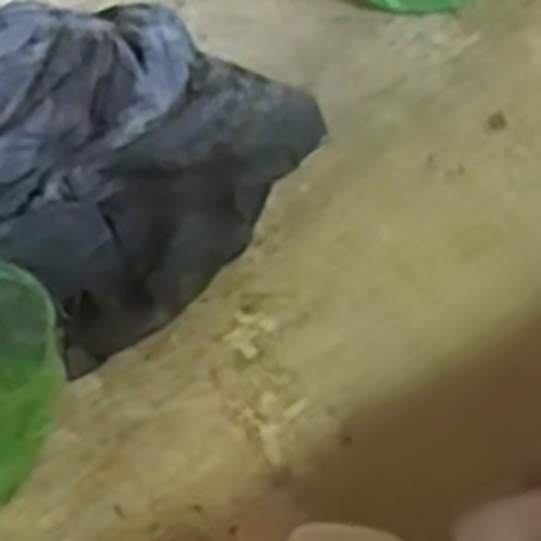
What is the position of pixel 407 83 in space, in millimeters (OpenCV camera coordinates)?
(80, -110, 689)

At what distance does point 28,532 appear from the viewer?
536 mm

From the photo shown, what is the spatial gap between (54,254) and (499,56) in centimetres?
29.8

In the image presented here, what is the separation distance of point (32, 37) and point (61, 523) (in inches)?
10.88

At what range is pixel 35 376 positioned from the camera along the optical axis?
44.9 centimetres

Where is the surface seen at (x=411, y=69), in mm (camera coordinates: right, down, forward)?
(83, -120, 696)

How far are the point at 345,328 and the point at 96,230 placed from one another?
13.8 centimetres

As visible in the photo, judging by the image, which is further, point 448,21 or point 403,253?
point 448,21

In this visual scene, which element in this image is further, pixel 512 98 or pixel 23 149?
pixel 512 98

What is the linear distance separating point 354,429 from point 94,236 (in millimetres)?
164

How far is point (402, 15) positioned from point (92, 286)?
27.0cm

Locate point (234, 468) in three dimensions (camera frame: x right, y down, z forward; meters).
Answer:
(-0.017, 0.094, 0.558)

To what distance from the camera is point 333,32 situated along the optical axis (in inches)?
27.96

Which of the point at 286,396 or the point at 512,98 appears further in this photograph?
the point at 512,98

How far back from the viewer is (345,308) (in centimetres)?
61.1

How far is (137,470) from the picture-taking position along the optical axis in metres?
0.56

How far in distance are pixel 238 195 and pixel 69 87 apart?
0.11m

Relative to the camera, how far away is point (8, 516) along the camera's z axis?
1.769 ft

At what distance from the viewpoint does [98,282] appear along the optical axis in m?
0.58

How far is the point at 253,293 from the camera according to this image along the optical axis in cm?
60.8

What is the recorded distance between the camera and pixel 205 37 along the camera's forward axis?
687 mm
